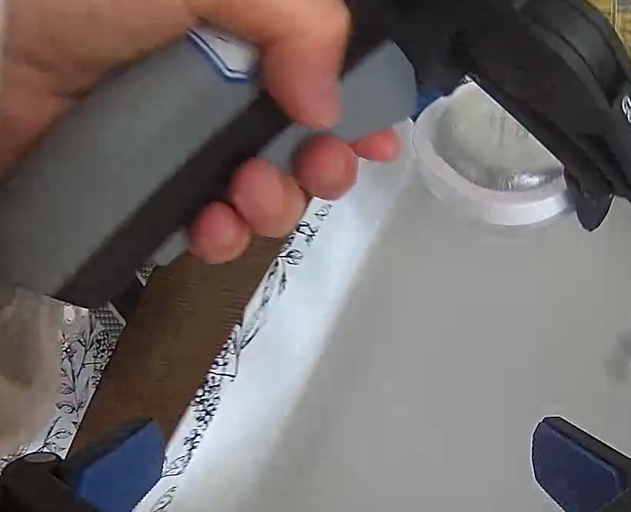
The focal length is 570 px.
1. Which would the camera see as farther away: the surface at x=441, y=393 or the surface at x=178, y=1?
the surface at x=441, y=393
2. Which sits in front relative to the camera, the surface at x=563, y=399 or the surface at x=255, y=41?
the surface at x=255, y=41
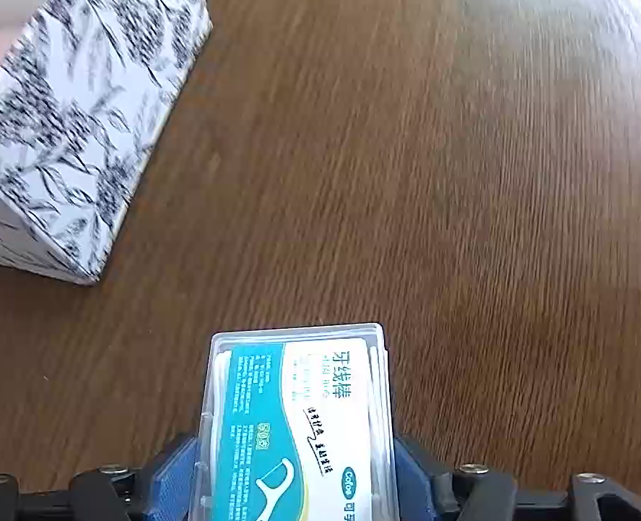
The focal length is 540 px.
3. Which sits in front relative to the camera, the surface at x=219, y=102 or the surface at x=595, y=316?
the surface at x=595, y=316
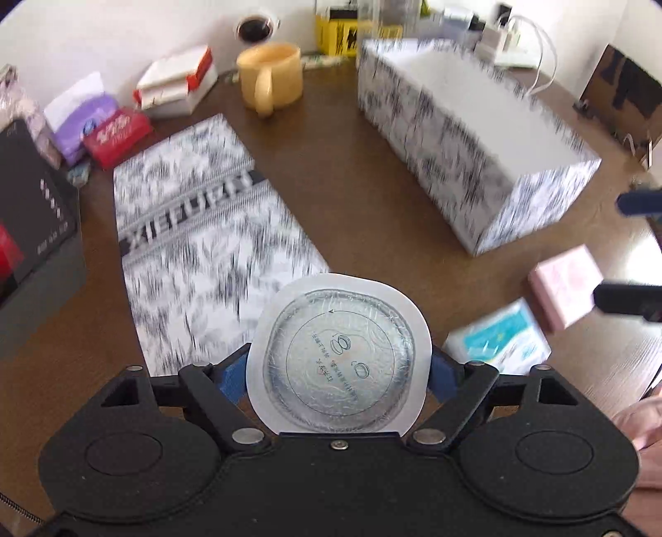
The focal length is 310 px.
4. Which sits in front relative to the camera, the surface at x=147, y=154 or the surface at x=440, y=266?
the surface at x=440, y=266
